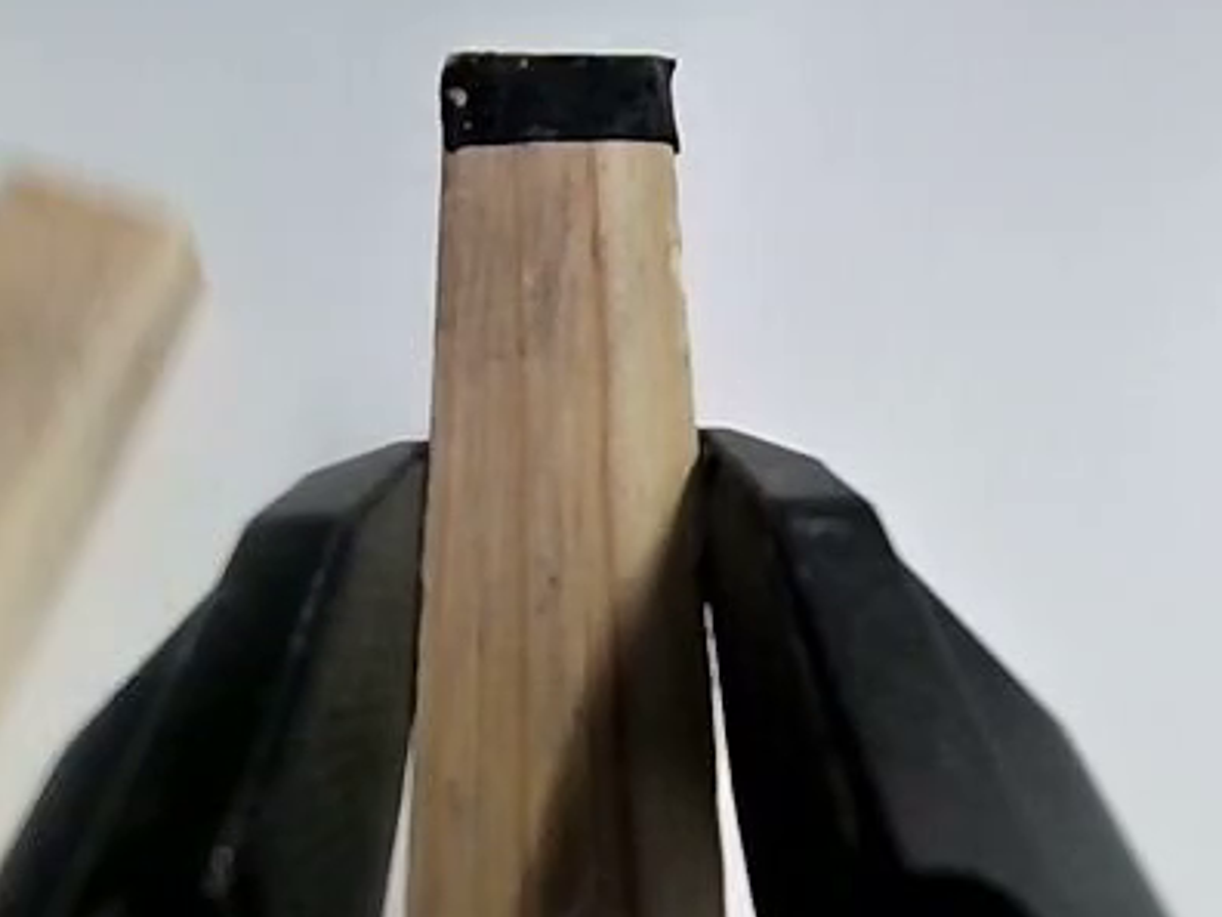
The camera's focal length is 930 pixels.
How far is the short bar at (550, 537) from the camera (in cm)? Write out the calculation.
True span ≈ 2.6 cm
Edge pixels: (424, 537), (689, 537)
Apparent span = 689 - 424 = 265 px
Distance = focal length · true span / apparent span = 930 · 2.6 / 265 = 9.1 cm
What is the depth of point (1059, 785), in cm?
5.8
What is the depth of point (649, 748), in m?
0.08
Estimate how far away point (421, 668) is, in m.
0.09
